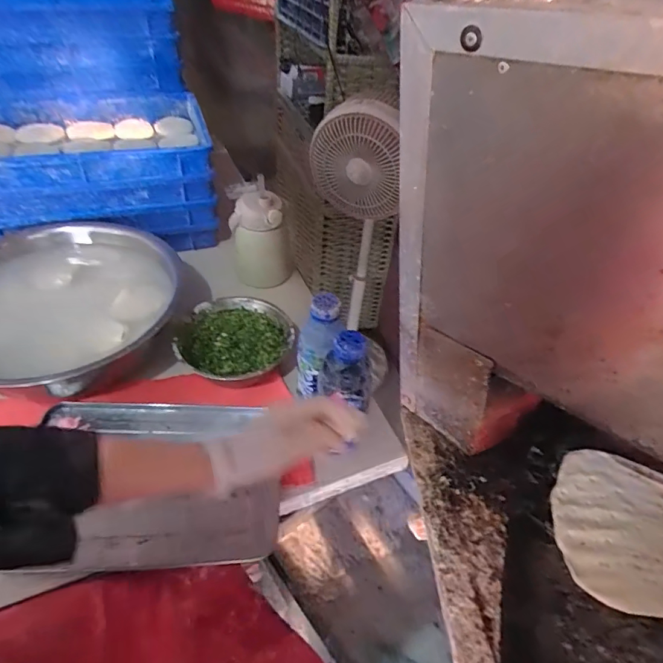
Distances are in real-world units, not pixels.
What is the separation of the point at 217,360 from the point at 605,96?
1.984 feet

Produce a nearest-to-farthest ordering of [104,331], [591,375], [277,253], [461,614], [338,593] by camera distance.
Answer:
[591,375] < [461,614] < [104,331] < [338,593] < [277,253]

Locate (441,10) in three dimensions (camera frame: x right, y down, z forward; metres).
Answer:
(0.069, -0.201, 0.285)

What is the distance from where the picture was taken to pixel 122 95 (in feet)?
3.42

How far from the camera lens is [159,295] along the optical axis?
76.5cm

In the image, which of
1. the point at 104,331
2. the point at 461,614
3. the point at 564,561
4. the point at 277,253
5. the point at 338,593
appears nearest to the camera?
the point at 564,561

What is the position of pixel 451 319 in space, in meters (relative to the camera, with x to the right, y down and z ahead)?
(0.121, -0.012, 0.458)

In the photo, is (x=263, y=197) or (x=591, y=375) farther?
(x=263, y=197)

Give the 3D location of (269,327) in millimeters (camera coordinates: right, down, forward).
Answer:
(-107, -7, 789)

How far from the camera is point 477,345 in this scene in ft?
1.48

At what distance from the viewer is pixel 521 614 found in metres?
0.39

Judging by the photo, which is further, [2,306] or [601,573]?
[2,306]

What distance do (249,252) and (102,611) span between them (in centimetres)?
62.4

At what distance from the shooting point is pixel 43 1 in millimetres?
868

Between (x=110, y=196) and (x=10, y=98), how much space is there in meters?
0.35

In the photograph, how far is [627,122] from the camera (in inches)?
10.21

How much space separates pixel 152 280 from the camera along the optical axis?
0.79m

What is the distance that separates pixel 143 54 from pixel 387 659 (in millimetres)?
1271

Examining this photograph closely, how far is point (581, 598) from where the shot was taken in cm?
39.3

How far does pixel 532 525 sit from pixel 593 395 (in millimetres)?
146

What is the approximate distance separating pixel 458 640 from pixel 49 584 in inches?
18.11

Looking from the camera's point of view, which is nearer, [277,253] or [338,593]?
[338,593]

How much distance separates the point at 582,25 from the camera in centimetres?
24.5
